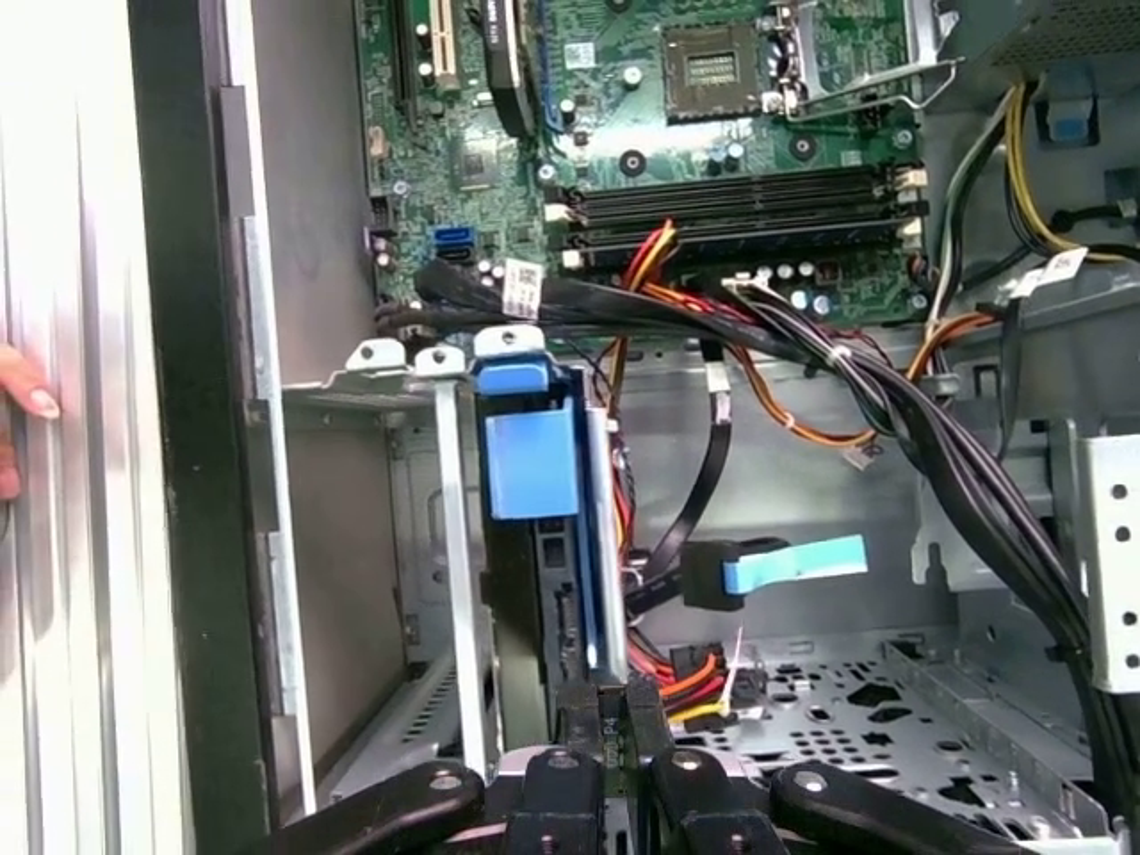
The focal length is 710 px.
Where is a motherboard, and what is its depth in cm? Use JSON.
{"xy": [544, 132], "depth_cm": 31.3}
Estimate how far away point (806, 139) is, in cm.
30.8
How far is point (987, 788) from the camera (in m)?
0.203
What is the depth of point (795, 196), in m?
0.303
